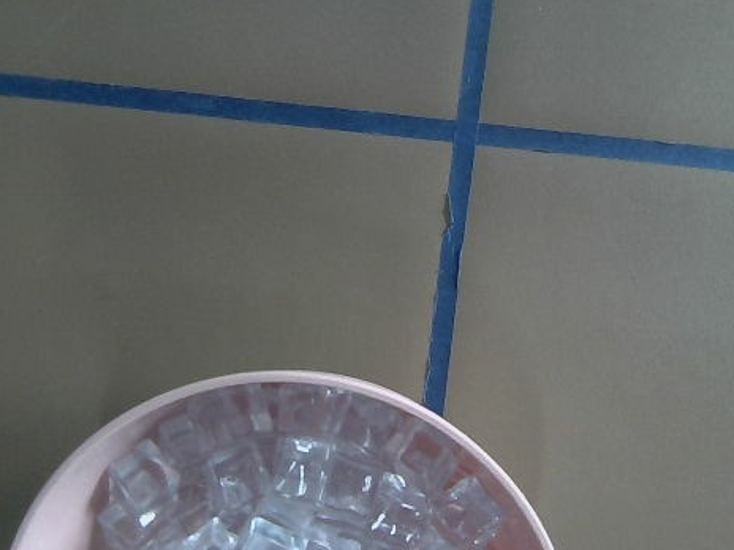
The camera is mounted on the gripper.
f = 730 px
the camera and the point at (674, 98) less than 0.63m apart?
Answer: yes
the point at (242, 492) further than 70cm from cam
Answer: no
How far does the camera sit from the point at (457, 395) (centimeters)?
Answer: around 34.2cm
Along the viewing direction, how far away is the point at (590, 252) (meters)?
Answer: around 0.333m
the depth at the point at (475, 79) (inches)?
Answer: around 13.0in
